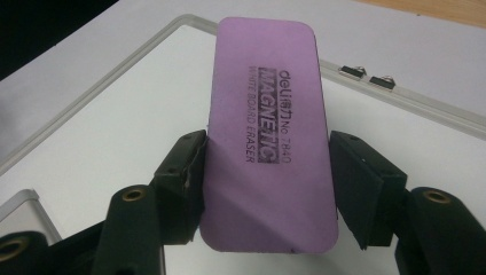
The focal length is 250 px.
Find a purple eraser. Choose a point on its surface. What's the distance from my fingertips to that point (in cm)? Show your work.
Where the fingertips would meet: pixel (262, 151), depth ~ 11.2 cm
Purple eraser: pixel (268, 214), depth ~ 8.5 cm
Ahead = object depth - fingertip depth = 8.5 - 11.2 = -2.7 cm
Right of the fingertips ~ 0.0 cm
Down from the fingertips ~ 2.0 cm
Total distance = sqrt(ahead**2 + right**2 + down**2) = sqrt((-2.7)**2 + 0.0**2 + 2.0**2) = 3.4 cm
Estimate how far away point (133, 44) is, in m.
0.324
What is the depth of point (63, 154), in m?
0.236
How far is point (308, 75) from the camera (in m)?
0.107
